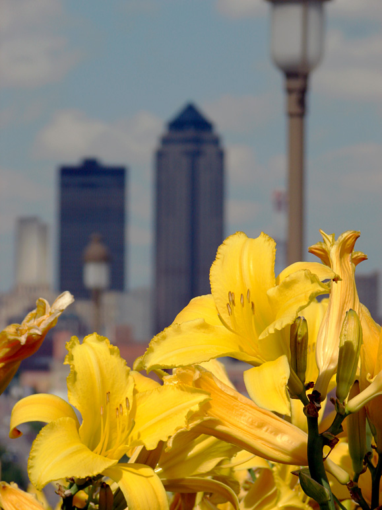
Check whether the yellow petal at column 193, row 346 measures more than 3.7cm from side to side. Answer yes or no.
no

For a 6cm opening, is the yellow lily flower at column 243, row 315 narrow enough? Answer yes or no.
no

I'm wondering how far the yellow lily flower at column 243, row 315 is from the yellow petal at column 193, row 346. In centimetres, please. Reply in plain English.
Straight line: 4.6cm.

